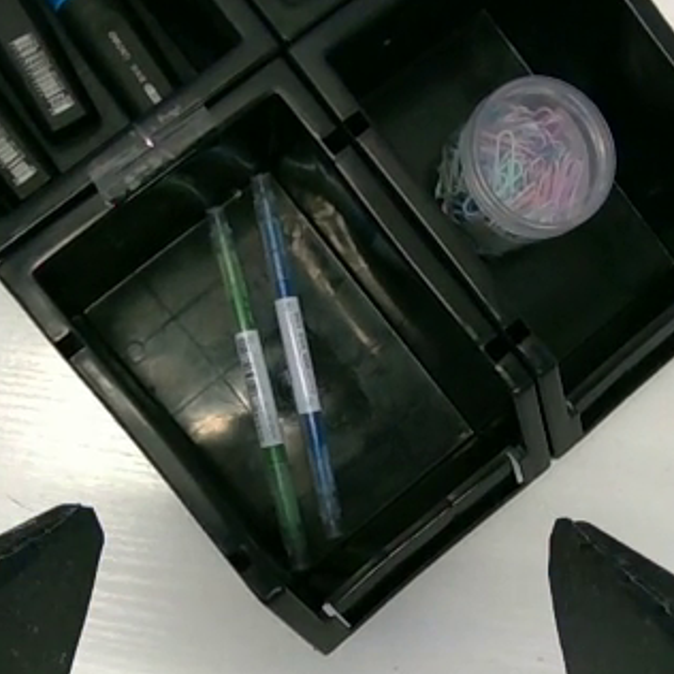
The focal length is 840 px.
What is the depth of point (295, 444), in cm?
35.1
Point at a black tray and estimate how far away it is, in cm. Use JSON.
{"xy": [604, 301], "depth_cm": 37.2}
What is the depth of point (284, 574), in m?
0.296
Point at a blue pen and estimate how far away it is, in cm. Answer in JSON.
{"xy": [263, 190], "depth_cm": 34.9}
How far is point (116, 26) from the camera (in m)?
0.330
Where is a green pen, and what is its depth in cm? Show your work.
Pixel: (220, 237)
Edges: (217, 210), (301, 565)
Span in the image = √((301 - 217)² + (565 - 210)²) = 365 px
Real span ≈ 15.0 cm
Distance = focal length · real span / span in the image = 840 · 15.0 / 365 = 34.5 cm
